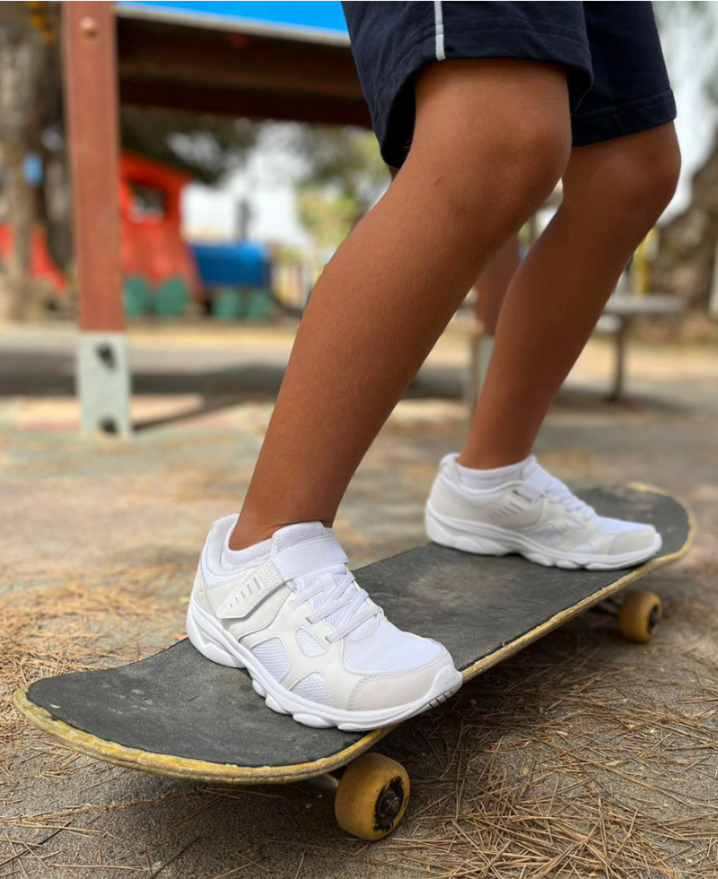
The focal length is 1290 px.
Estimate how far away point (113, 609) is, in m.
1.373
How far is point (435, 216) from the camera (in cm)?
97.2
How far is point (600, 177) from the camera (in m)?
1.245
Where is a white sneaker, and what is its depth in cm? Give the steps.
Location: (310, 634)
Edge pixels: (200, 564), (434, 704)
Span in pixels = √((434 − 200)² + (704 − 564)²) = 273 px
Real span ≈ 20.9 cm
Distance from the camera = focal length × real span ÷ span in pixels = 1290 × 20.9 ÷ 273 = 98.8 cm
